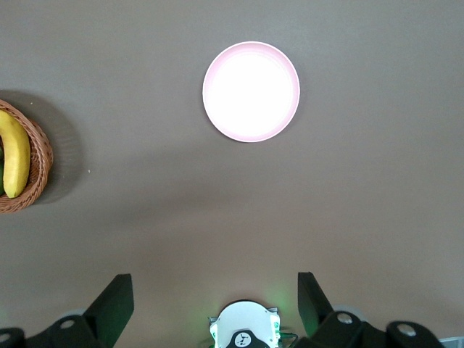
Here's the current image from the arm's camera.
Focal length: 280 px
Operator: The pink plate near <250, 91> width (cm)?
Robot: 19.7
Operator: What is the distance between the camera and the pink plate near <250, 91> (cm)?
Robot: 57.7
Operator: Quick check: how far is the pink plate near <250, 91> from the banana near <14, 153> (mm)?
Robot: 491
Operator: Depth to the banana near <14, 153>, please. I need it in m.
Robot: 0.558
